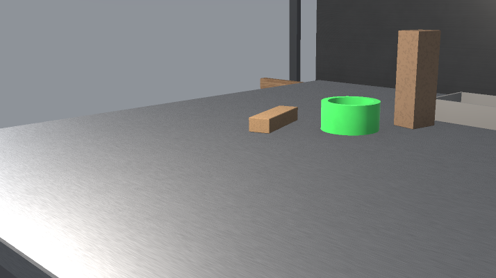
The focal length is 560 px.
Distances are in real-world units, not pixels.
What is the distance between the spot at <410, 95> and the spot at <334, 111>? 13.8 cm
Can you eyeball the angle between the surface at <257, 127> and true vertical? 0 degrees
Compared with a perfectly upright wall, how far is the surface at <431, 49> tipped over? 0 degrees
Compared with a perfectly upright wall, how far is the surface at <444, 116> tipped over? 0 degrees
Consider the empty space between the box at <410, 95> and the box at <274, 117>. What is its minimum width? 17.1 cm
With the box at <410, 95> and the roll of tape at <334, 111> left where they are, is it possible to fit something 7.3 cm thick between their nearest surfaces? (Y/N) N
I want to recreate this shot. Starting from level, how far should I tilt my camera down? 13 degrees
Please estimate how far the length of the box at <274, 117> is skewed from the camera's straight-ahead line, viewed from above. 27 degrees
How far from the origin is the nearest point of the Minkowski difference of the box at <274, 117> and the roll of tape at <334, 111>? 6.0 cm
